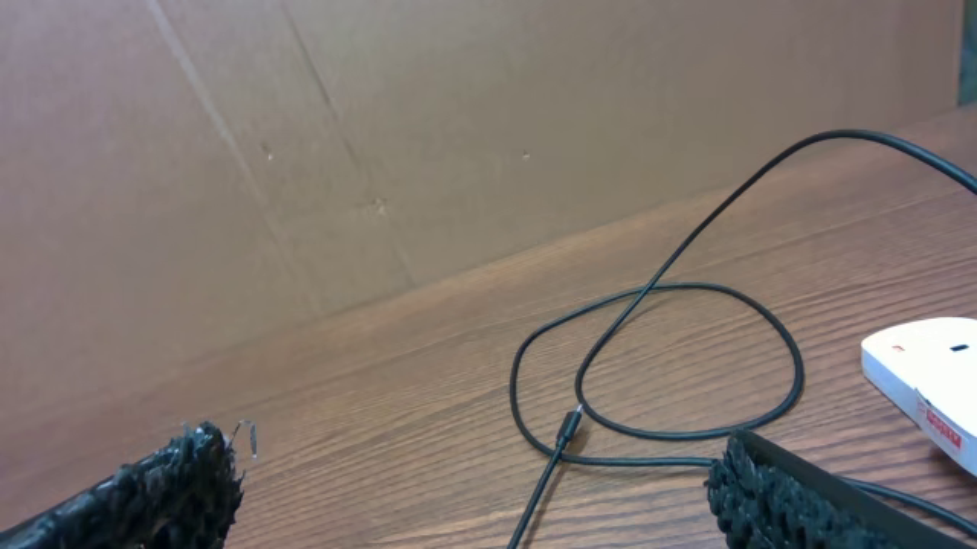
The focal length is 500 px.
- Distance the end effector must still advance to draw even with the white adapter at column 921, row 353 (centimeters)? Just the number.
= 15.5
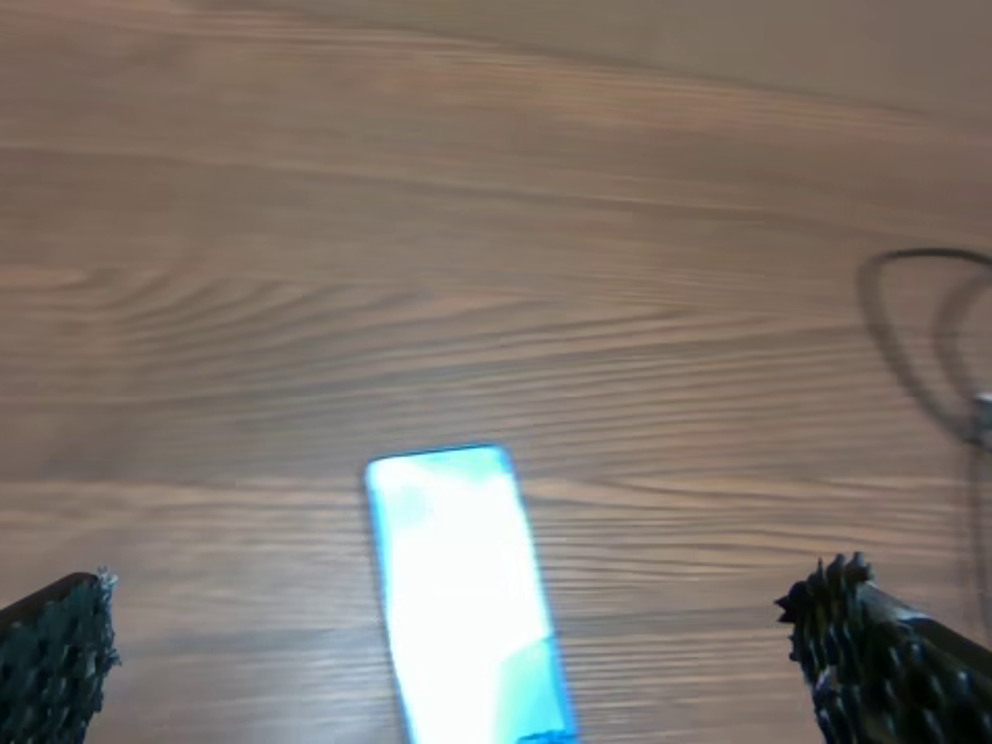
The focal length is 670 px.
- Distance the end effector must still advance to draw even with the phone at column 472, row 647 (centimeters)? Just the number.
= 15.6
